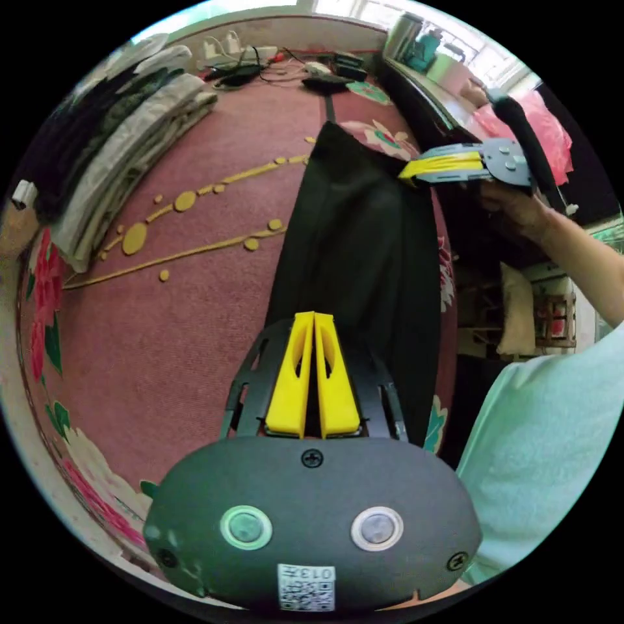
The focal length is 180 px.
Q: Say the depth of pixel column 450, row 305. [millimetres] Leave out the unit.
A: 247
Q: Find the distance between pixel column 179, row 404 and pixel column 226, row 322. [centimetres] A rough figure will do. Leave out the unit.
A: 12
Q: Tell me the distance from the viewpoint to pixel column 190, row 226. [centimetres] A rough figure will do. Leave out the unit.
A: 18
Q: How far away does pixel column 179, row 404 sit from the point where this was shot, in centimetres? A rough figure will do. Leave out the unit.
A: 17
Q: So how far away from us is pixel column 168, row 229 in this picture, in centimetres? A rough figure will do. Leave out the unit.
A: 17
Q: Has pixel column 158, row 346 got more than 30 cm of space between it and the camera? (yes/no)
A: No.
